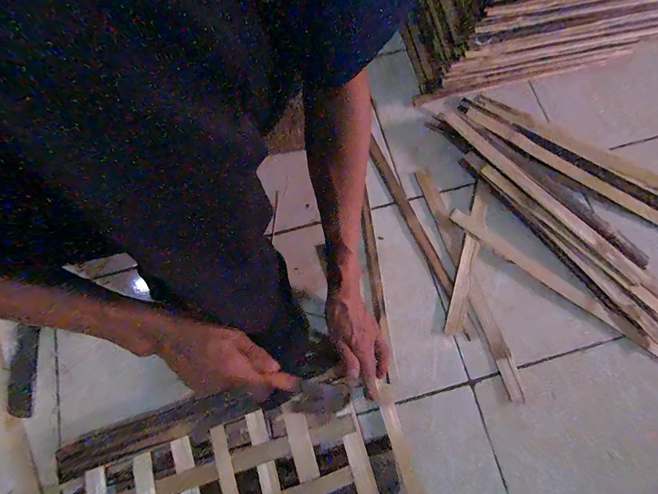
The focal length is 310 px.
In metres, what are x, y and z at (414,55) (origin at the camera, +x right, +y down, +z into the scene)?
(0.154, -0.346, 0.568)

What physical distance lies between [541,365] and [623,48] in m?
0.523

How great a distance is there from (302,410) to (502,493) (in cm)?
30.4

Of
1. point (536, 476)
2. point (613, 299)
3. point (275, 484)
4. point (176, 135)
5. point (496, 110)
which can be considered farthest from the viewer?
point (496, 110)

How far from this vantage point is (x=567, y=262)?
0.495m

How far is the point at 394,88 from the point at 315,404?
1.791 ft

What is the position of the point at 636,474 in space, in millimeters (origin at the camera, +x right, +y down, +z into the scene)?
(403, 297, 412)

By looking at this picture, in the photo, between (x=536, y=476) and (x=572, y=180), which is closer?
(x=536, y=476)

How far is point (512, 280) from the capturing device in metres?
0.501

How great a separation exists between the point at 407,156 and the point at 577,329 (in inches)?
14.98

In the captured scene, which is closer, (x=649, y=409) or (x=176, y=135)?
(x=176, y=135)

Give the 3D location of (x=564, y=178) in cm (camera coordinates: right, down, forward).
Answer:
(38.9, -11.3, 52.0)

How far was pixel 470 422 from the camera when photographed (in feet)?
1.492

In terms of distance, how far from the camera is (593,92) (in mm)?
576

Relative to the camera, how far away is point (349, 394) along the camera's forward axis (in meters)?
0.410

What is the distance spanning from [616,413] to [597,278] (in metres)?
0.189

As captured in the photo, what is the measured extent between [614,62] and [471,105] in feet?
0.806

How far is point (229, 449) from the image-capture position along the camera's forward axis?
0.397m

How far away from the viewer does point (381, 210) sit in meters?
0.530

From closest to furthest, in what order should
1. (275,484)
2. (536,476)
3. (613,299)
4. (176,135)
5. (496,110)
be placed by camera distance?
(176,135), (275,484), (536,476), (613,299), (496,110)

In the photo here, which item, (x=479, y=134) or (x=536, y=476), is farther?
(x=479, y=134)

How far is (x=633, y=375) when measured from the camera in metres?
0.457

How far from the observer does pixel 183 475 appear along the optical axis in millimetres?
388
